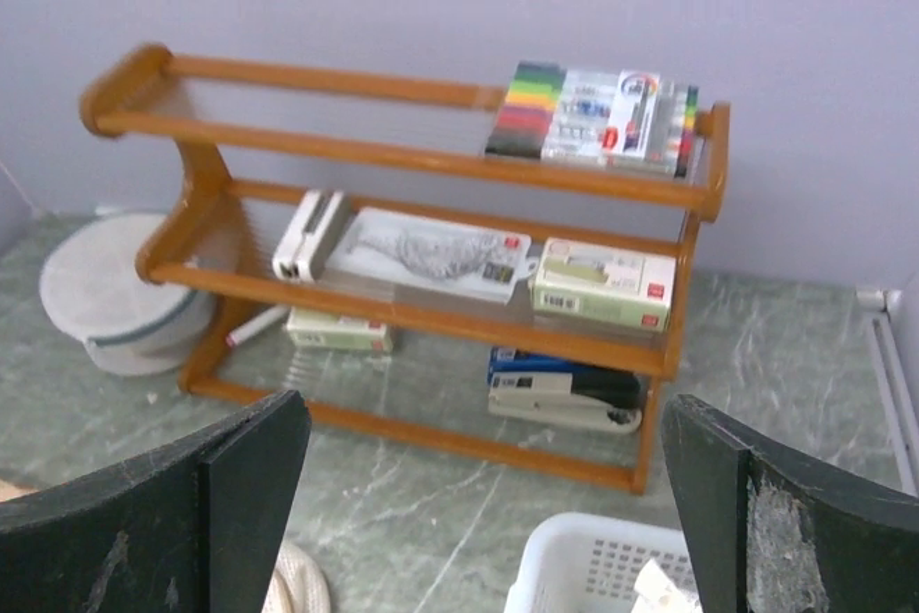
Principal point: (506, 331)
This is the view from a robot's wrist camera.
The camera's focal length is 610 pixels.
Estimate the offset from the camera to the stapler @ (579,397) in cm, expressed along x right, y up, z backward.
7.0, -6.3, -57.7
